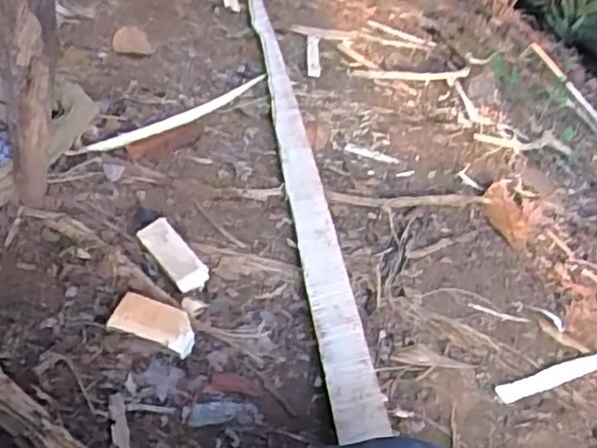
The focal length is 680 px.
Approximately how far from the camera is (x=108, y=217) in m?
0.84

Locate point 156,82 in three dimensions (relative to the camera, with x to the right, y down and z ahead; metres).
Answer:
(-0.247, -0.245, 1.191)

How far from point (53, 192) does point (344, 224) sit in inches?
14.99

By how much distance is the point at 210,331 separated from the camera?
2.461 feet

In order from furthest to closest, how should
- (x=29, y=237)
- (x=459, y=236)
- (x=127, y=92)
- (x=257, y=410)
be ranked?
(x=127, y=92), (x=459, y=236), (x=29, y=237), (x=257, y=410)

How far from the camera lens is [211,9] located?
1693mm

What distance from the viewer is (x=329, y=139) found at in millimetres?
1173

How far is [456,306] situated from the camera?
0.86m

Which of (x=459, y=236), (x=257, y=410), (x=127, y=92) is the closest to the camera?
(x=257, y=410)

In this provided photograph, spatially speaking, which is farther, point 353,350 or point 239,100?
point 239,100

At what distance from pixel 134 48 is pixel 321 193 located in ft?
1.98

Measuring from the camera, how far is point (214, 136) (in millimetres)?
1127

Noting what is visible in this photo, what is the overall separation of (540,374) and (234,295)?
1.228 feet

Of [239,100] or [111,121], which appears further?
[239,100]

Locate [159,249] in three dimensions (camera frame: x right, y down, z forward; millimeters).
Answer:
(-161, 30, 788)

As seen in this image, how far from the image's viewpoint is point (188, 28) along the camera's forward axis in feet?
4.84

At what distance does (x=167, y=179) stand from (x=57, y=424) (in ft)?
1.38

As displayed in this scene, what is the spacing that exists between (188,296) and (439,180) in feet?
1.68

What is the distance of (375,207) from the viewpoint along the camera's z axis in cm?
100.0

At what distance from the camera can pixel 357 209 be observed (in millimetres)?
994

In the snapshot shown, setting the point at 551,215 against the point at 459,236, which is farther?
the point at 551,215

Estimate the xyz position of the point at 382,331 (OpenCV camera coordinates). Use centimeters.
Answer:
(9.7, 12.4, 78.9)

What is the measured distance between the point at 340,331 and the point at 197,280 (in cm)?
18.0
